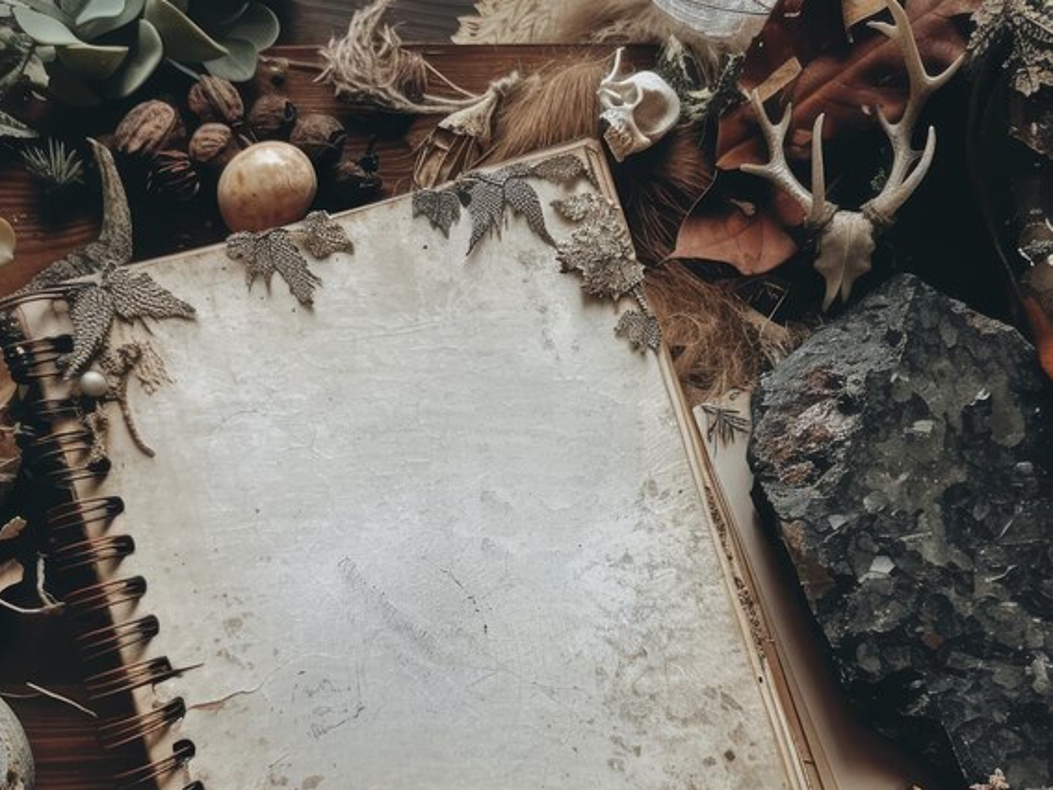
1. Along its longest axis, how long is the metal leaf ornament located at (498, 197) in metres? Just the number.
0.047
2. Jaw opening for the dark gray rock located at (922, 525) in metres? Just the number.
0.069
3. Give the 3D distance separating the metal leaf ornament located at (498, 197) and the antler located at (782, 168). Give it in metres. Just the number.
0.075
